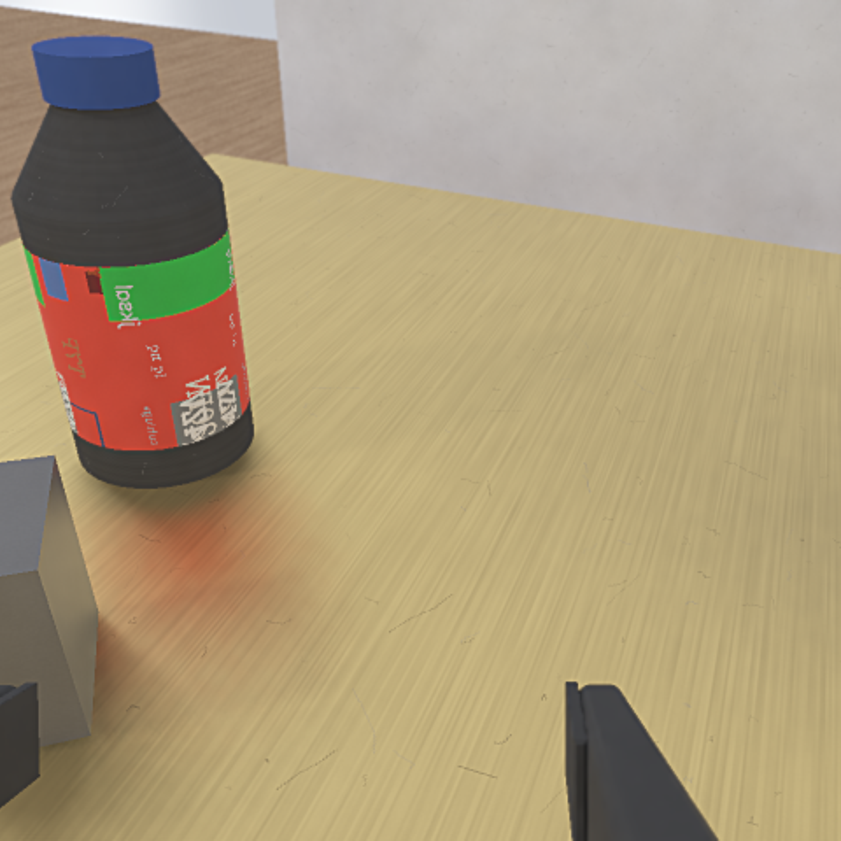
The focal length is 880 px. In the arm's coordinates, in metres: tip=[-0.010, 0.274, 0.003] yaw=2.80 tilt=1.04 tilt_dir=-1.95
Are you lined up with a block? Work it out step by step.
Block: pixel (28, 593)
Spot straight below the gripper: below the picture
Gap right in the picture: about -0.068 m
Gap up in the picture: about 0.047 m
Picture right, in the arm's axes = (cos(yaw), sin(yaw)) = (cos(2.80), sin(2.80)) = (-0.942, 0.335)
Picture up, in the arm's axes = (-sin(yaw), cos(yaw)) = (-0.335, -0.942)
Move = gap right * picture right + gap up * picture up = -0.068 * (-0.942, 0.335) + 0.047 * (-0.335, -0.942) = (0.048, -0.067) m
Goal = tip + move = (-0.010, 0.274) + (0.048, -0.067) = (0.038, 0.207) m
Distance to move = sqrt(0.048^2 + (-0.067)^2) = 0.082 m
Lined up (within 0.02 m)? 0.082 >= 0.02, so no
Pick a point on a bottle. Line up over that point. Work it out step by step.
Bottle: pixel (132, 270)
Spot straight below the gripper: below the picture
Gap right in the picture: about -0.077 m
Gap up in the picture: about 0.143 m
Picture right, in the arm's axes = (cos(yaw), sin(yaw)) = (cos(2.80), sin(2.80)) = (-0.942, 0.335)
Picture up, in the arm's axes = (-sin(yaw), cos(yaw)) = (-0.335, -0.942)
Move = gap right * picture right + gap up * picture up = -0.077 * (-0.942, 0.335) + 0.143 * (-0.335, -0.942) = (0.025, -0.161) m
Goal = tip + move = (-0.010, 0.274) + (0.025, -0.161) = (0.015, 0.113) m
Distance to move = sqrt(0.025^2 + (-0.161)^2) = 0.163 m
Lined up before the move (within 0.02 m)? 0.163 >= 0.02, so no
